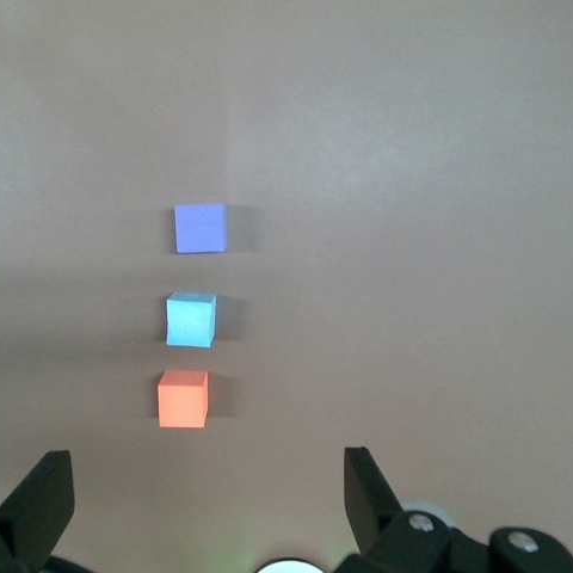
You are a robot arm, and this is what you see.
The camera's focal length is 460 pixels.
Prompt: lateral delta fingertips to the sky-blue block at <190, 309>
In centimetres, please.
Response: Just about 4.9cm left.

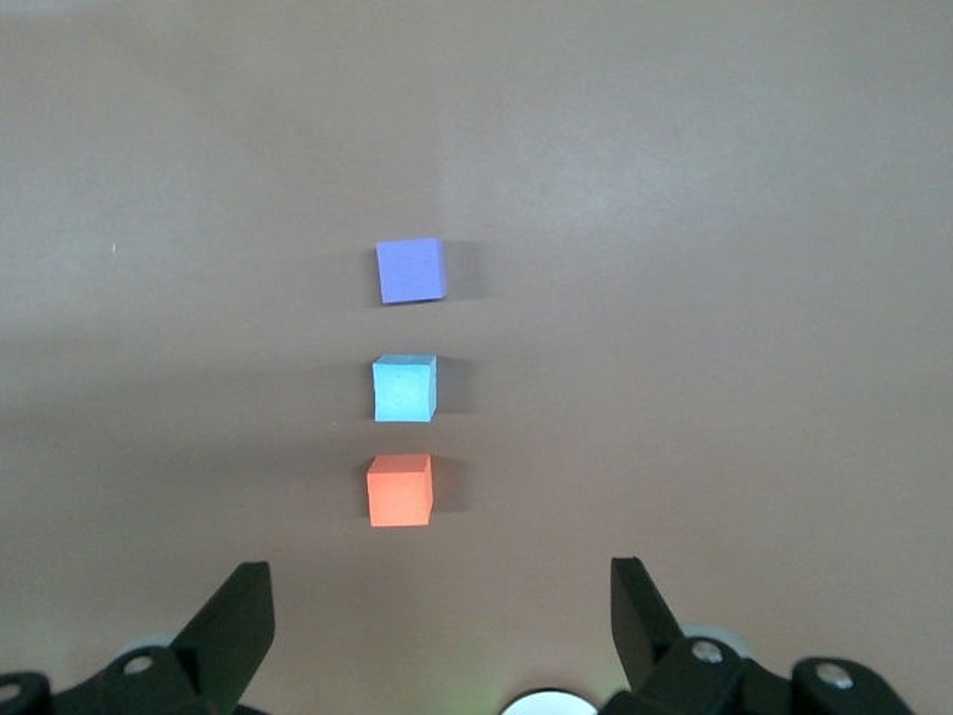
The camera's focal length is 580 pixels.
Prompt: lateral delta fingertips to the sky-blue block at <405, 379>
In centimetres, please.
Response: Just about 6.2cm left.

